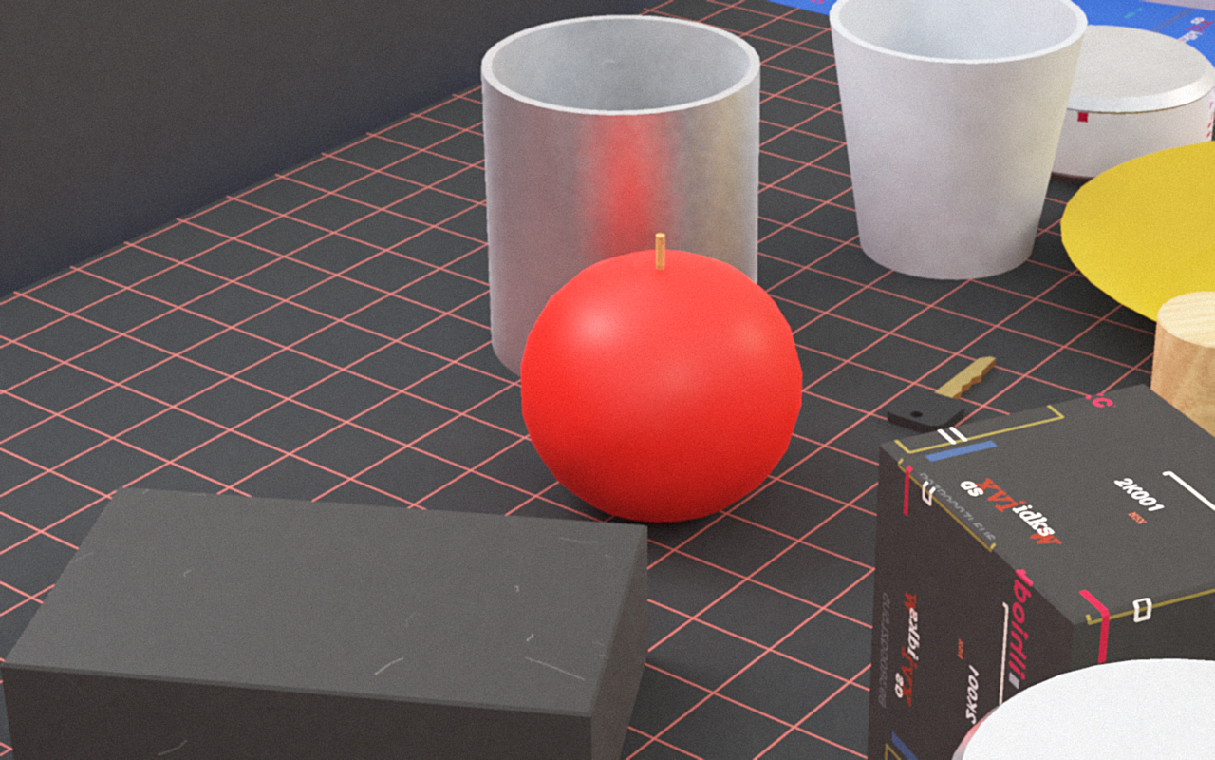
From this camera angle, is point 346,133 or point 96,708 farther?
point 346,133

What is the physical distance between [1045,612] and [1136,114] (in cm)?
49.0

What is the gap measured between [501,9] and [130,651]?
54.1 cm

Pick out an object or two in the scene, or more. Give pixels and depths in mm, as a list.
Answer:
- cup (953, 125): 869 mm

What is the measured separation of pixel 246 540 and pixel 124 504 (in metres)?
0.039

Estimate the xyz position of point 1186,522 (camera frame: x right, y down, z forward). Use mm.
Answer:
(116, 28, 524)

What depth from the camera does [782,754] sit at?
660 millimetres

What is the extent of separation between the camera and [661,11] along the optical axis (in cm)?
115.1

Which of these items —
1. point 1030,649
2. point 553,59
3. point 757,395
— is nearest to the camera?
point 1030,649

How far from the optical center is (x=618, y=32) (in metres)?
0.863

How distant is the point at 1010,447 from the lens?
0.552 m

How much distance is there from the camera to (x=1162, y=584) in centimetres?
50.3

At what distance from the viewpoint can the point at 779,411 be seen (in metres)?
0.735

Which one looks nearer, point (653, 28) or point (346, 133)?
point (653, 28)

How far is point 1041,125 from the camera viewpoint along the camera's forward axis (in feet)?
2.887

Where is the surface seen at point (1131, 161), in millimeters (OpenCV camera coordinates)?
(187, -78, 934)

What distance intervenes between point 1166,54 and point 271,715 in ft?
1.699

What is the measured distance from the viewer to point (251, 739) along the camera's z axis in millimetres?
626
